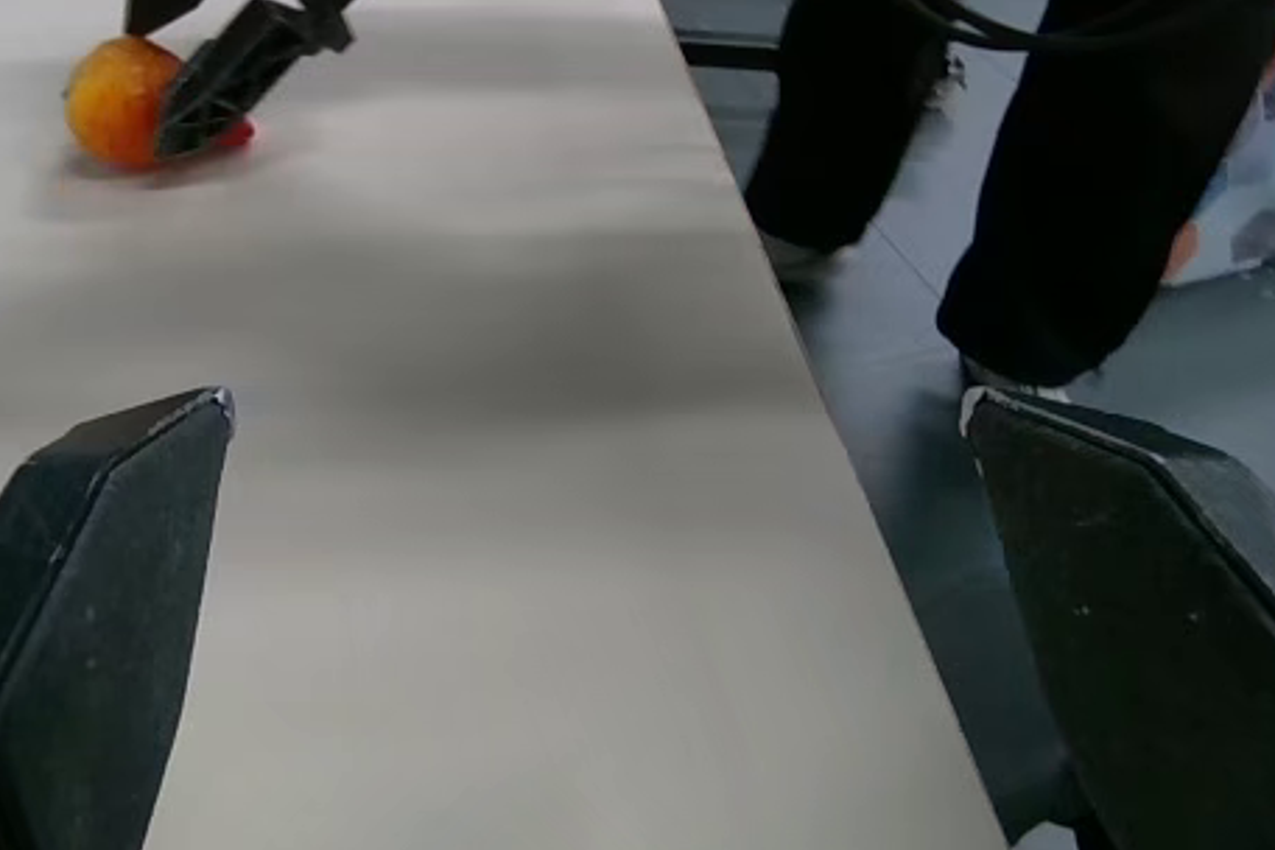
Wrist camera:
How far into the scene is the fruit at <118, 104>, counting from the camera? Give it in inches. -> 16.0 inches
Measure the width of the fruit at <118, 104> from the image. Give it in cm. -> 3.6 centimetres
